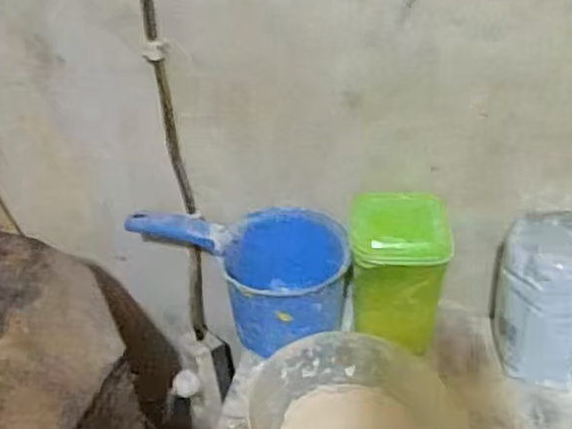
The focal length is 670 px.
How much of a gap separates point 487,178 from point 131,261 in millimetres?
458

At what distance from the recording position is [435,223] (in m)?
0.649

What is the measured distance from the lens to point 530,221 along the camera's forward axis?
694 mm

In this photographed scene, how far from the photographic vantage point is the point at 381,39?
614 millimetres

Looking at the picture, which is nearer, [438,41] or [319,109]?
[438,41]

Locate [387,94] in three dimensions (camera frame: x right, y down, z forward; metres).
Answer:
(0.097, -0.115, 0.643)

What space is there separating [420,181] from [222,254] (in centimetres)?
21.8

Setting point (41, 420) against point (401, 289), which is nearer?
point (41, 420)

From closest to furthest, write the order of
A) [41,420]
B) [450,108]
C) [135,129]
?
[41,420] → [450,108] → [135,129]

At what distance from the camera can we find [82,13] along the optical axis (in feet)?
2.158

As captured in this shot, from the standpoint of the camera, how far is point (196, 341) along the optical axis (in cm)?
85.8

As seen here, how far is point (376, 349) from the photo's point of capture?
0.641 metres

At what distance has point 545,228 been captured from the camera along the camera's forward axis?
69.2 cm

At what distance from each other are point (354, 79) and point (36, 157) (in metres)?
0.388

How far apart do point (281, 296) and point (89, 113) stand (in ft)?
0.988

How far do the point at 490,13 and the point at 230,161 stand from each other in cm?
30.4

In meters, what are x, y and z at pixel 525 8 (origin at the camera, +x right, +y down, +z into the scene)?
(0.202, -0.174, 0.568)

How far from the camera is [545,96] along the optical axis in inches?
24.09

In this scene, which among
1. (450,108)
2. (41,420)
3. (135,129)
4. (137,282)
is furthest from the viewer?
(137,282)

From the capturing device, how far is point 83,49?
686mm

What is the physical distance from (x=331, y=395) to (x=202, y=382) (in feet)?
0.862

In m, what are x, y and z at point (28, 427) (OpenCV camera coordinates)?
(-0.218, 0.180, 0.565)

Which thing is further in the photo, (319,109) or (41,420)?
(319,109)
